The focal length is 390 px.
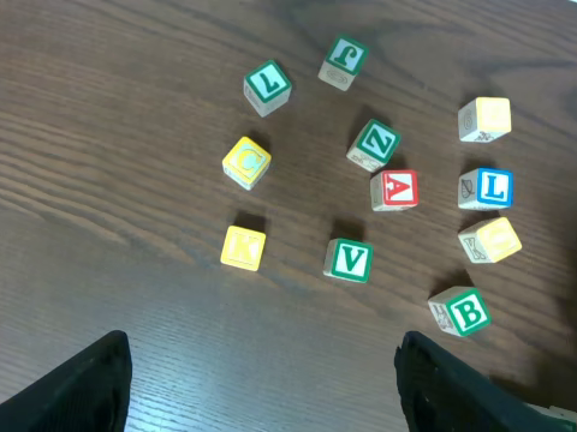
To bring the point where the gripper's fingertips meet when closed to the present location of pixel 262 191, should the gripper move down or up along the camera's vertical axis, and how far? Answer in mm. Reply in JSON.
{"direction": "up", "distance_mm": 55}

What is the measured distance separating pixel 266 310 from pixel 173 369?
90 mm

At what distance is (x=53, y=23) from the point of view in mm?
342

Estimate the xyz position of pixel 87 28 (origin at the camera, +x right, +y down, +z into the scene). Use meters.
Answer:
(-0.185, -0.173, 0.345)

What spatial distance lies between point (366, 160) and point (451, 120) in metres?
0.101

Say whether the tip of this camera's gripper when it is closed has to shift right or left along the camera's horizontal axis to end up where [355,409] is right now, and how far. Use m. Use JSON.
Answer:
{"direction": "right", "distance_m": 0.063}

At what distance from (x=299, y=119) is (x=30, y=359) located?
0.306 meters

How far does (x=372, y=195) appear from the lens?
0.350 meters

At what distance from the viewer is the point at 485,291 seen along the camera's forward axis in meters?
0.355

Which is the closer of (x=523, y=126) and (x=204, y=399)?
(x=204, y=399)

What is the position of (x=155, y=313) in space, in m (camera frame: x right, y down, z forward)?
(-0.111, 0.082, 0.319)

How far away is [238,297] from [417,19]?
0.313 m

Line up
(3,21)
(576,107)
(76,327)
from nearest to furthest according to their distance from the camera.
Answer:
(76,327), (3,21), (576,107)

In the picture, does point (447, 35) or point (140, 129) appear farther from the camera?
point (447, 35)

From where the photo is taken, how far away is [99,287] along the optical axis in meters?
0.316

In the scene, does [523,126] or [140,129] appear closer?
[140,129]

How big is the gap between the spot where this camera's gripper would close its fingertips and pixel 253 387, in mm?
251

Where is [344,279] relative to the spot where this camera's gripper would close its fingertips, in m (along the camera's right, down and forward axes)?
(0.051, 0.016, 0.218)

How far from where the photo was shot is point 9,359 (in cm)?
29.9

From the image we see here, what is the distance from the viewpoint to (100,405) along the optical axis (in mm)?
77

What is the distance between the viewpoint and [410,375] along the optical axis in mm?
90

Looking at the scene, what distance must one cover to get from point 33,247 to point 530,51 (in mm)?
495

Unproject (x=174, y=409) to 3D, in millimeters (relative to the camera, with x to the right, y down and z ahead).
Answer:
(-93, 158, 311)

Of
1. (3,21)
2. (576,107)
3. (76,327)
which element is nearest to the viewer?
(76,327)

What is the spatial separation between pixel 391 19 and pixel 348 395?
347 mm

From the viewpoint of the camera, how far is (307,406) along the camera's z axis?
12.75 inches

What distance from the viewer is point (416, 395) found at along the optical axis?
0.284 feet
